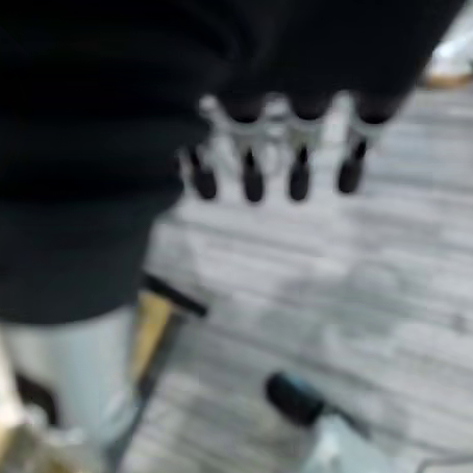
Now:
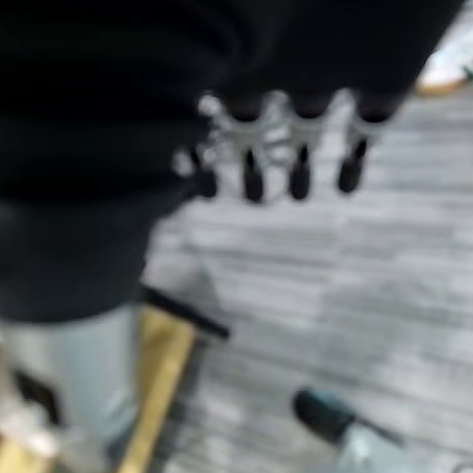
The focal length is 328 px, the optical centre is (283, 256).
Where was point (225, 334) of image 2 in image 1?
[203, 313]
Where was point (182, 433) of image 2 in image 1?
[152, 407]
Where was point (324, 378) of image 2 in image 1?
[299, 363]
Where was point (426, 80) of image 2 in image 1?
[433, 71]
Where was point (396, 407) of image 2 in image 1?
[366, 397]
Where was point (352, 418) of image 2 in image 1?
[323, 404]
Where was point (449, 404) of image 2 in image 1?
[417, 398]
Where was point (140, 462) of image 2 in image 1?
hidden
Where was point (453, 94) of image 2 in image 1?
[459, 88]
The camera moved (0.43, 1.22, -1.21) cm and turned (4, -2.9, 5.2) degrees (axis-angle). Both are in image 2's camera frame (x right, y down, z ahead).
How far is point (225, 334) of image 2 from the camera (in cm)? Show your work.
Same point in image 1: (203, 313)
Lens distortion: small
Corrected for the turn = (203, 313) rotated by (-4, 2.9, -5.2) degrees = (226, 343)
Disparity in y = 343 - 334 = 9 px, too small to triangulate
Estimated depth ≈ 70.6 cm
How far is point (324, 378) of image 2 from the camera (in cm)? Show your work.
Same point in image 1: (299, 363)
Lens distortion: small
Corrected for the turn = (299, 363) rotated by (-4, 2.9, -5.2) degrees = (327, 387)
Disparity in y = 387 - 378 = 9 px, too small to triangulate
Estimated depth ≈ 62.5 cm
